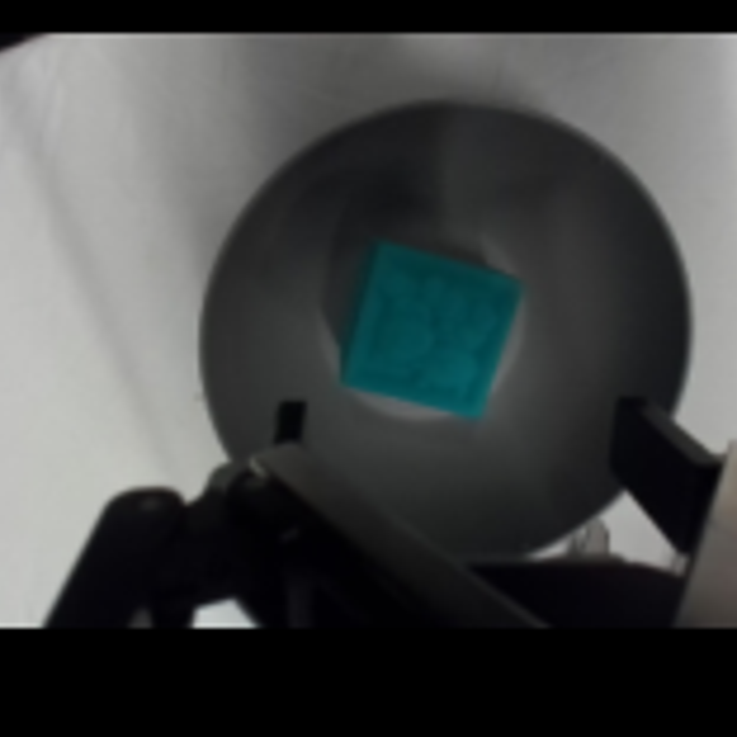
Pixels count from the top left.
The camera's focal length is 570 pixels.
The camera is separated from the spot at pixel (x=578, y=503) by 22.5 cm.
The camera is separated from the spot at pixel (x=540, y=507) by 23.3 cm.
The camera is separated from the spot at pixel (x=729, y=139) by 24.3 cm.
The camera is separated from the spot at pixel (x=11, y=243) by 24.1 cm.
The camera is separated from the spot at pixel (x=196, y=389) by 26.3 cm.
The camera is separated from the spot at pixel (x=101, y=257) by 24.5 cm.
